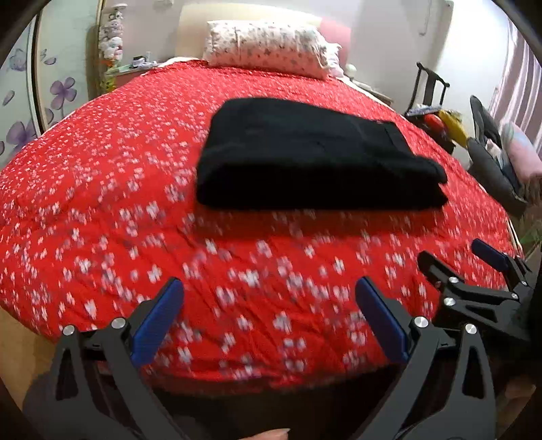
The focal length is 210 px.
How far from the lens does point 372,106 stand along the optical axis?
30.26 inches

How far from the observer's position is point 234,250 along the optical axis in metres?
0.144

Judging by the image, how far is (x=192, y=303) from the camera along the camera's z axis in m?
0.118

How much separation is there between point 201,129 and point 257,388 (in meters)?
0.331

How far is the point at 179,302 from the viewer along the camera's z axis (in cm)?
10.5

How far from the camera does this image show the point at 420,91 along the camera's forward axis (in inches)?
50.08

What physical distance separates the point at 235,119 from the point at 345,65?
189.2 cm

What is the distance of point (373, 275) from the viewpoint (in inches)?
5.85

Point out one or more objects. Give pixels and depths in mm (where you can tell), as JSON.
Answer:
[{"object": "flowered pillow", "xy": [267, 47], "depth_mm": 825}, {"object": "dark chair", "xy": [430, 84]}, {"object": "red flowered bedspread", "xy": [101, 189], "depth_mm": 151}]

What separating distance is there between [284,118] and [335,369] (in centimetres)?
26.5

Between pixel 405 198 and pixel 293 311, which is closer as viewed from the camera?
pixel 293 311

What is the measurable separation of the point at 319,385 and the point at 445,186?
0.444 m

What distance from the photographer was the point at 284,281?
136 millimetres

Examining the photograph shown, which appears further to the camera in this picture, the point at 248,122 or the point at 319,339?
the point at 248,122

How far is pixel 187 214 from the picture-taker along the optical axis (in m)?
0.152

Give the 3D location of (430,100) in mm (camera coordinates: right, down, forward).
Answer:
(1494, -1138, 1254)

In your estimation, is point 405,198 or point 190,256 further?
point 405,198

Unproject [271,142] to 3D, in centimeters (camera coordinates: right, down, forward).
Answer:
(0.2, -6.6, 16.4)
